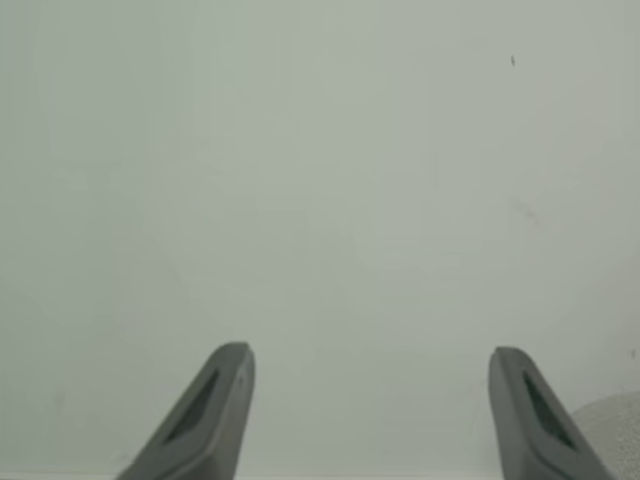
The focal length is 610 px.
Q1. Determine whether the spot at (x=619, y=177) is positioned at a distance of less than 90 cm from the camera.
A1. yes

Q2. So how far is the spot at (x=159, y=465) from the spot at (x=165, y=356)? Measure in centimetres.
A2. 74.5 cm

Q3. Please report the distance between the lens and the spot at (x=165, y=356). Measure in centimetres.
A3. 79.0 cm

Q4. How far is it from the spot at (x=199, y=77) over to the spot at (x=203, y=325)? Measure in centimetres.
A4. 29.3 cm

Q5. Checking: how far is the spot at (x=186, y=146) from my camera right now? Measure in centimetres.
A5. 71.4 cm

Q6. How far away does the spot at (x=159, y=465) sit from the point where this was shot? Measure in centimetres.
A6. 7.9 cm

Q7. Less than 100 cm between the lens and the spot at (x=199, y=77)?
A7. yes

